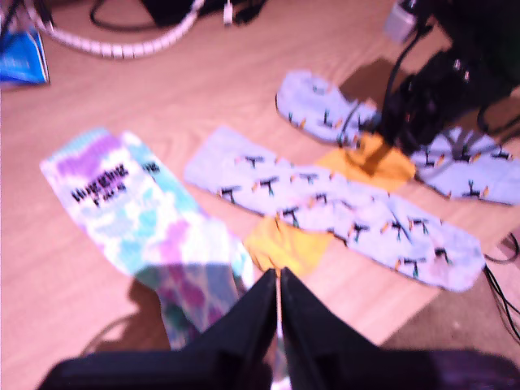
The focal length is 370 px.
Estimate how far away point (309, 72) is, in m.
0.454
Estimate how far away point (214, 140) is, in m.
0.393
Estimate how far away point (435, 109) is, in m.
0.331
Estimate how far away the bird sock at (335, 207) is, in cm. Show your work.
True size ≈ 30.3 cm
Opposite edges: (198, 151), (481, 268)
Size in the image = sqrt((481 - 198)^2 + (268 - 151)^2) = 306 px
Distance from the camera = focal length * true size / size in the image = 370 * 30.3 / 306 = 36.6 cm
